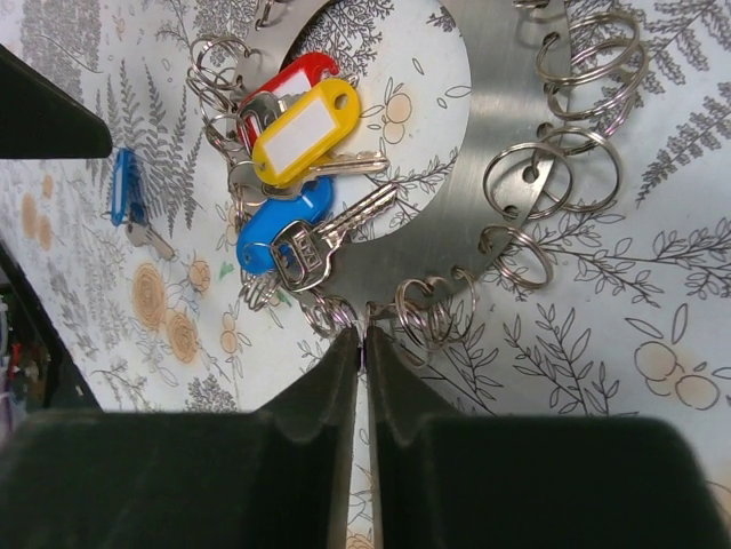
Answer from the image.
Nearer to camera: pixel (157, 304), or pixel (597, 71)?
Pixel (597, 71)
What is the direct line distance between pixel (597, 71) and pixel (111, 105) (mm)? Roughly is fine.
About 277mm
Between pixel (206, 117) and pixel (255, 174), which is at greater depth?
Pixel (206, 117)
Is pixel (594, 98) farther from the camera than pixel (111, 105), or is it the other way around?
Pixel (111, 105)
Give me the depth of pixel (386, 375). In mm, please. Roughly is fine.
About 99mm
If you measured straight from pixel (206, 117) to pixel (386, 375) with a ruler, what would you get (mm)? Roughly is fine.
About 165mm
